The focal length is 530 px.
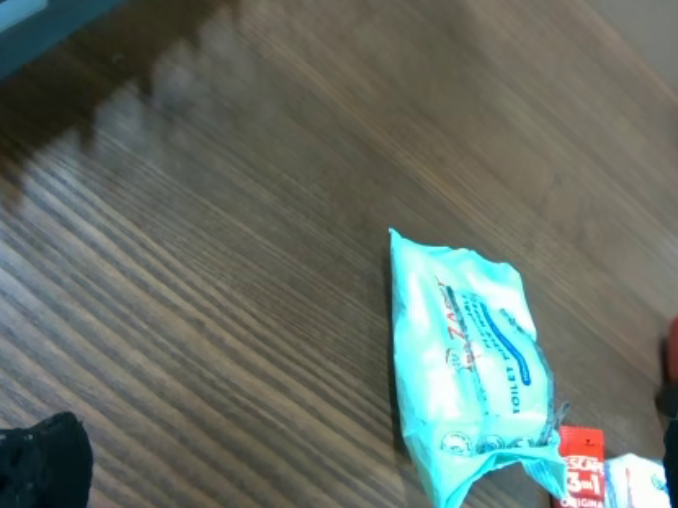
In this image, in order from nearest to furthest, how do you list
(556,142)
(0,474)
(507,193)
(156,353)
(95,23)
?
(0,474) → (156,353) → (95,23) → (507,193) → (556,142)

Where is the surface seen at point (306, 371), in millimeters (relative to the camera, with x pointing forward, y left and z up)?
(215, 13, -47)

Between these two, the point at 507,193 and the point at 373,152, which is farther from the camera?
the point at 507,193

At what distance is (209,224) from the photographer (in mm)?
223

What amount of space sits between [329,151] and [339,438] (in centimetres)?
13.9

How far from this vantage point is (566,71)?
1.429 feet

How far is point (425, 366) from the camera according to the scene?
204 mm

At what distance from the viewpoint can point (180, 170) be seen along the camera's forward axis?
227 mm

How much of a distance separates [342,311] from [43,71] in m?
0.152

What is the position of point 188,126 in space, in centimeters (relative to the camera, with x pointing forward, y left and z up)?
(23.7, 6.5, 5.5)

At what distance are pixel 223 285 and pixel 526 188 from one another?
215 mm

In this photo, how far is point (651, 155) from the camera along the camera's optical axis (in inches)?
17.68

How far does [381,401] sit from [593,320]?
0.546 ft

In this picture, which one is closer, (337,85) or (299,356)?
(299,356)

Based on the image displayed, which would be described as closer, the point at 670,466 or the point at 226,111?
the point at 670,466

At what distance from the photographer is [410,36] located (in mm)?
347

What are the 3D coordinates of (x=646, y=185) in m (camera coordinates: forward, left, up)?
(0.420, -0.258, 0.058)

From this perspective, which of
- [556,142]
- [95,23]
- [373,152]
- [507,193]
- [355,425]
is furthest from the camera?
[556,142]

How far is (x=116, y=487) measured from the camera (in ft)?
0.312

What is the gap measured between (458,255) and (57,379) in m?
0.166

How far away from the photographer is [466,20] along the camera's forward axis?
15.43 inches

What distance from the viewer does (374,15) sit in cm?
33.7

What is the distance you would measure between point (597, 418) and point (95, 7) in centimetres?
31.1
